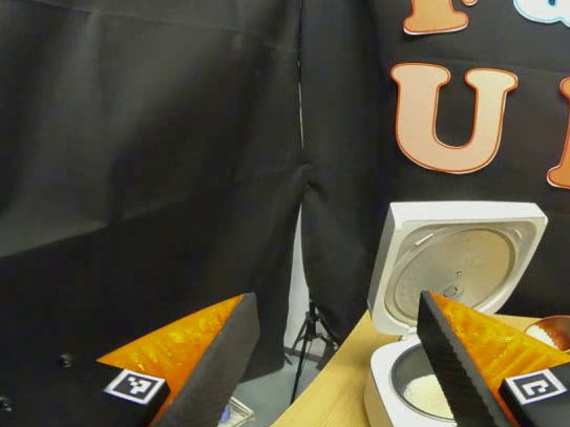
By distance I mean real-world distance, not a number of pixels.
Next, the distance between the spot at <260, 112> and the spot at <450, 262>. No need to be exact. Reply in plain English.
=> The distance separating the spot at <260, 112> and the spot at <450, 262> is roughly 626 mm.
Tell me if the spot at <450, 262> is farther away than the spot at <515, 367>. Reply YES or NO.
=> YES
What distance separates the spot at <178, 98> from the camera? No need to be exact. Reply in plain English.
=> The camera is separated from the spot at <178, 98> by 593 mm.
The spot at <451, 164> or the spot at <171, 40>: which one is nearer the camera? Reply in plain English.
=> Looking at the spot at <451, 164> and the spot at <171, 40>, the camera sits closer to the spot at <171, 40>.
